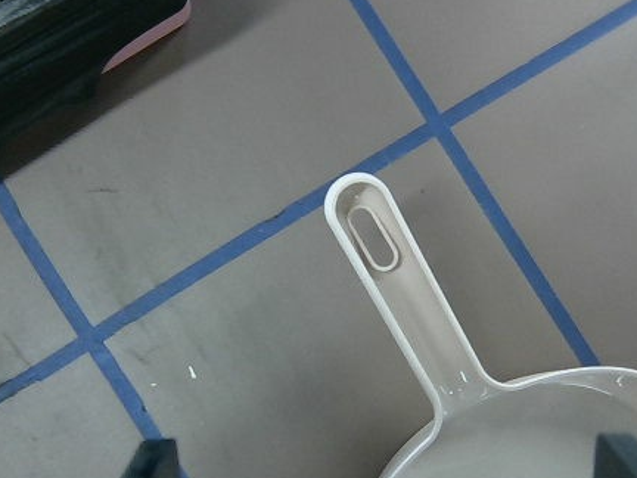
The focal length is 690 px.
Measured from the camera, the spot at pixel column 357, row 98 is 41.1 cm away.
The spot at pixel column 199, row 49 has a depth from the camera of 41.5 cm.
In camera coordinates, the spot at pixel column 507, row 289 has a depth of 39.8 cm.
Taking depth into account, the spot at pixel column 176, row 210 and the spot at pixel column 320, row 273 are 9.2 cm apart.
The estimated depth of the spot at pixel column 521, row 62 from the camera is 41.2 cm.
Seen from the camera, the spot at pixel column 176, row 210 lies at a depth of 40.6 cm.
